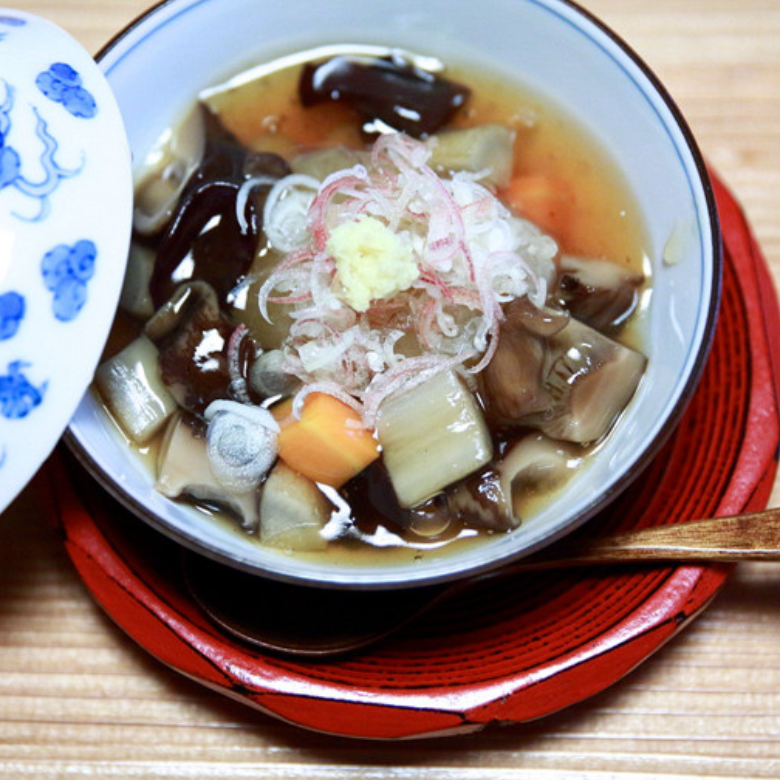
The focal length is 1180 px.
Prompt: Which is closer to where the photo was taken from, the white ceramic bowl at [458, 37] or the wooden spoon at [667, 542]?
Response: the wooden spoon

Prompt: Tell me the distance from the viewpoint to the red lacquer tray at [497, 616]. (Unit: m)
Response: about 0.241 m

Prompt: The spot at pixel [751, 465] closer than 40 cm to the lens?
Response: yes

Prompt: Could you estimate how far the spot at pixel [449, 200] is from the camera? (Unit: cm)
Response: about 24.7 cm

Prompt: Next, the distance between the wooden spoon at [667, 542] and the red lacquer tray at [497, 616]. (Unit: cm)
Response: about 3.7 cm

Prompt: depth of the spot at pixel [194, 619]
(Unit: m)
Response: about 0.232 m

